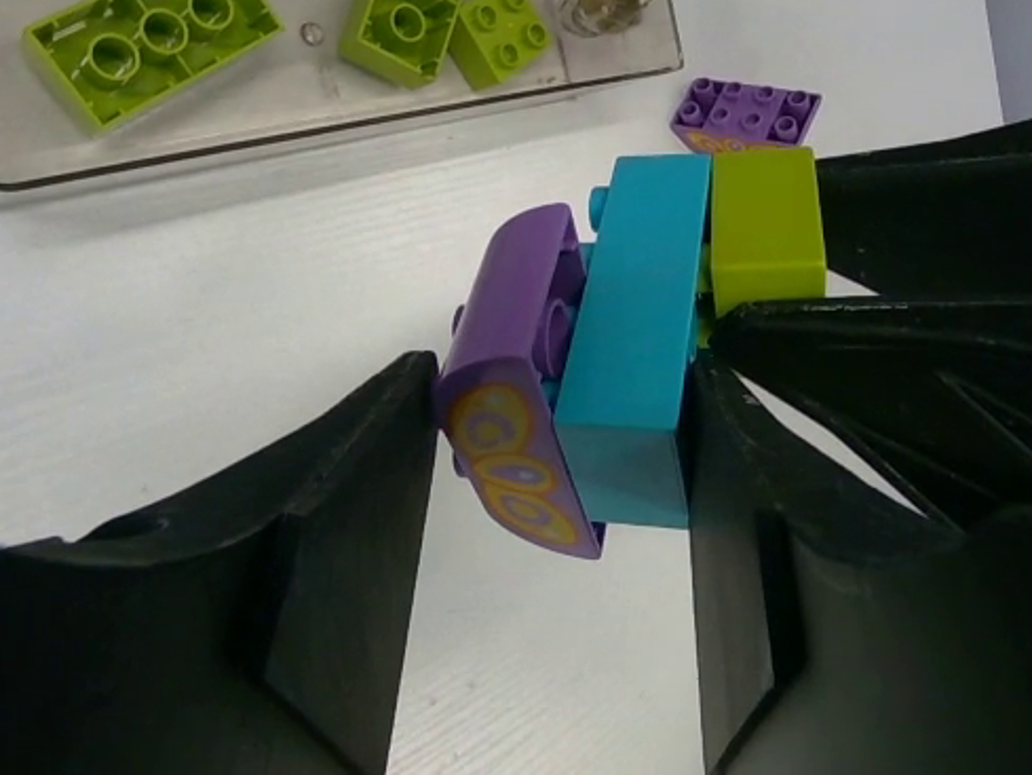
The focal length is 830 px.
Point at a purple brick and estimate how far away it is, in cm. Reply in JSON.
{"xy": [724, 115], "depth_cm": 38.0}
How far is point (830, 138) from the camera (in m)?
0.469
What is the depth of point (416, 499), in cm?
12.9
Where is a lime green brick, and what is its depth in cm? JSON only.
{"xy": [767, 252], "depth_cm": 13.8}
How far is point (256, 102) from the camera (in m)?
0.275
